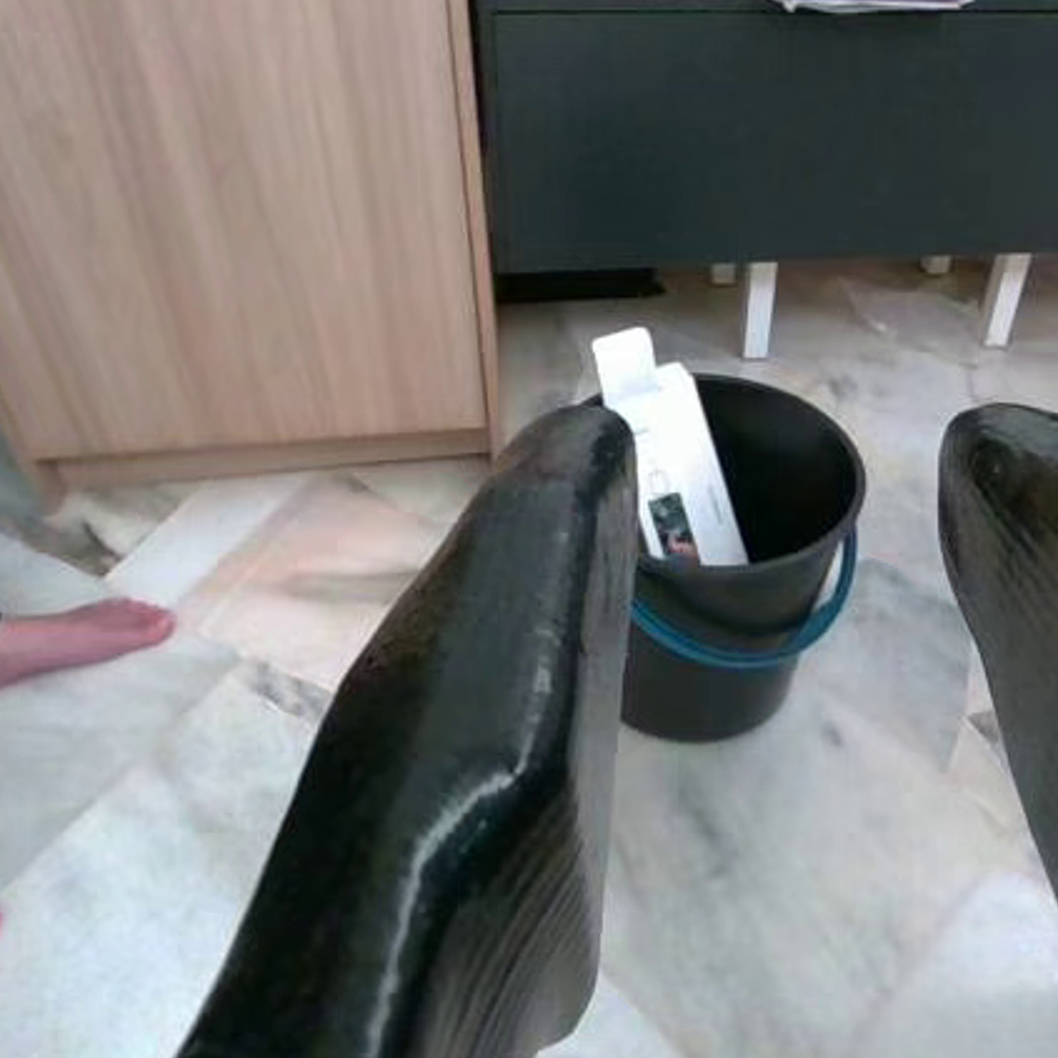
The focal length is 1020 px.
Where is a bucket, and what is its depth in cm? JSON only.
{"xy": [721, 634], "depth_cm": 87.7}
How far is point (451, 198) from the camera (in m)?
1.080
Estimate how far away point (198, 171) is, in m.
1.027
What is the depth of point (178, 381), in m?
1.167
